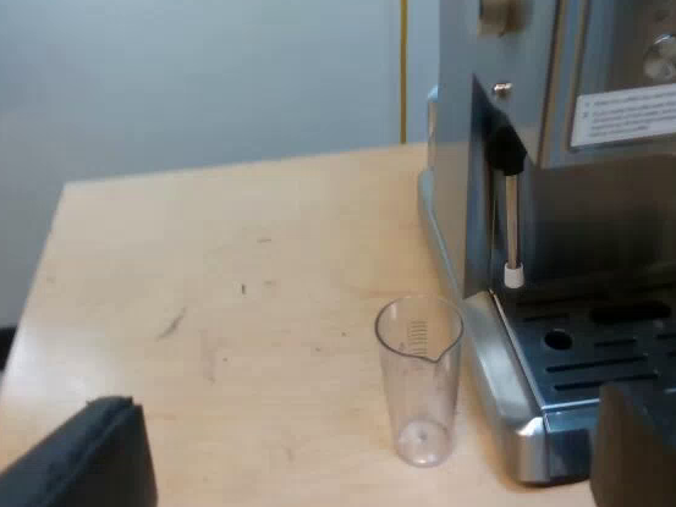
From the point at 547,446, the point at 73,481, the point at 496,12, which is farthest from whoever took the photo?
the point at 547,446

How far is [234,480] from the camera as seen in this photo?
493mm

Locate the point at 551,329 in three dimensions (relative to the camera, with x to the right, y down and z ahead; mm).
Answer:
(144, 51, 496)

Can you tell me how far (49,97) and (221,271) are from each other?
71.2cm

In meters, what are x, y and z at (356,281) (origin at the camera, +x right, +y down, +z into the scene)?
(0.016, 0.024, 0.637)

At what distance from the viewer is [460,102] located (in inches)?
19.30

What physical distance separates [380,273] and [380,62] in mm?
664

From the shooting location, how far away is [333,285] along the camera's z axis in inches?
25.00

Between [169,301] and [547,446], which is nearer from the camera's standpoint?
[547,446]

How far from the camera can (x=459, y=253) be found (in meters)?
0.531

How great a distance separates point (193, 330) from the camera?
60.6 cm

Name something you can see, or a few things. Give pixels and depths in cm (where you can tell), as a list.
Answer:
- steam wand [510,216]: 46.9 cm
- clear measuring glass [421,381]
- espresso machine [584,198]: 48.9 cm

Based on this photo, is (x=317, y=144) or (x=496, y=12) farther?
(x=317, y=144)

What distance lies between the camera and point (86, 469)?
3.71 inches

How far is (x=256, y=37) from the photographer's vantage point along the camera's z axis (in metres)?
1.178

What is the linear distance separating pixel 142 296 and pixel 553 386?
1.175 ft

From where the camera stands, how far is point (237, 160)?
1.307 metres

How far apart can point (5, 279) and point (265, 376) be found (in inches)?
41.23
